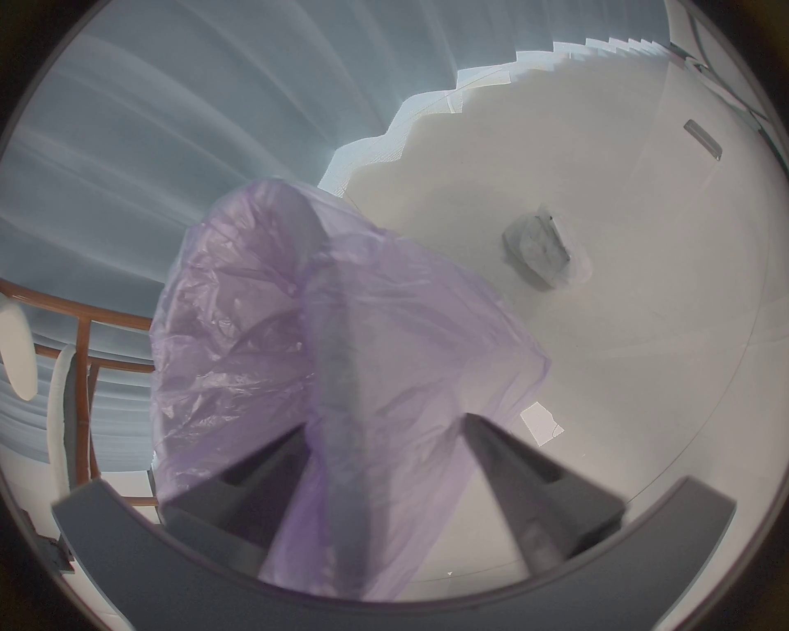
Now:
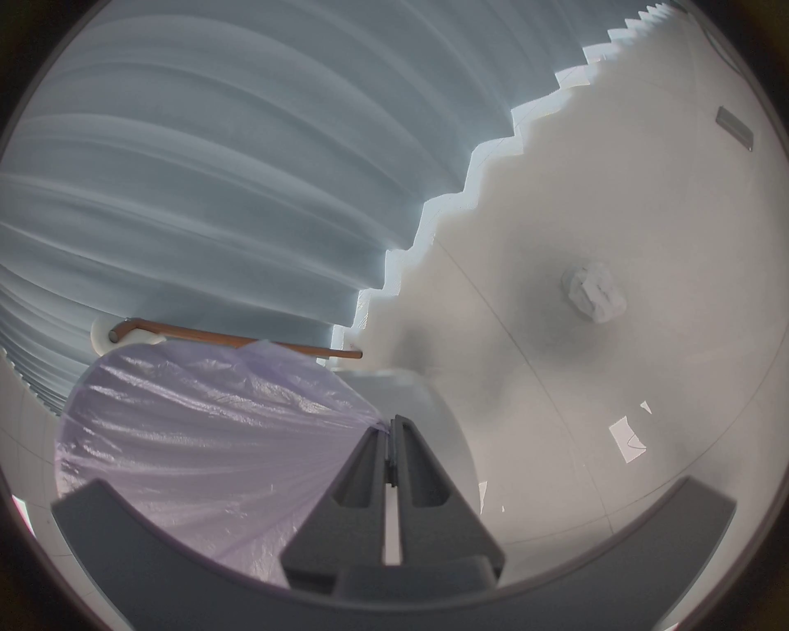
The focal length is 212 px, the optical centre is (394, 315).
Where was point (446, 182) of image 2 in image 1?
[368, 123]
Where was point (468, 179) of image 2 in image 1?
[394, 126]
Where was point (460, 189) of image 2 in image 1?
[382, 132]
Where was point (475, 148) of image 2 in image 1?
[408, 97]
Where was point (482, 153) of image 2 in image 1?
[415, 107]
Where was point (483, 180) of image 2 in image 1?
[412, 130]
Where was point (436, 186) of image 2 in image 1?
[354, 126]
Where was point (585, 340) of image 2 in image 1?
[538, 313]
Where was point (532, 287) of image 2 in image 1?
[464, 244]
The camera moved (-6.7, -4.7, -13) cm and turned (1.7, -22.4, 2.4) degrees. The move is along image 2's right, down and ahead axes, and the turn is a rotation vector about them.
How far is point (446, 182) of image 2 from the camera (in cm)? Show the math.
Match in image 1: (368, 123)
Lens distortion: too large to triangulate
Depth ≈ 50.2 cm
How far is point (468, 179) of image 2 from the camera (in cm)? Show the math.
Match in image 1: (394, 126)
Lens distortion: too large to triangulate
Depth ≈ 51.7 cm
